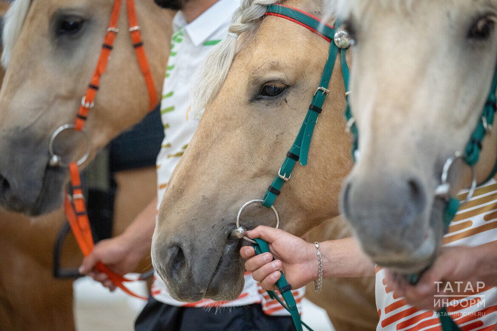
> Calculate the distance from the metal bit ring at (246, 206) to the silver bracelet at (319, 270). Give it in metres.
0.15 m
> Calculate the distance from point (271, 2) to point (407, 127). Give it in metres.
0.42 m
> Calculate the distance from point (480, 101) to point (299, 11). Give it in metres.
0.37 m
> I need to know if the silver bracelet at (319, 270) is closer than 3 m to the camera.
Yes
> So how far away from us is point (271, 2) in this picture? Give it in metres.
1.31 m
> Point (299, 11) and point (480, 101): which is further from the camera?
Point (299, 11)
> Please identify which of point (407, 127) and the metal bit ring at (246, 206) is nearest the camera.
Point (407, 127)
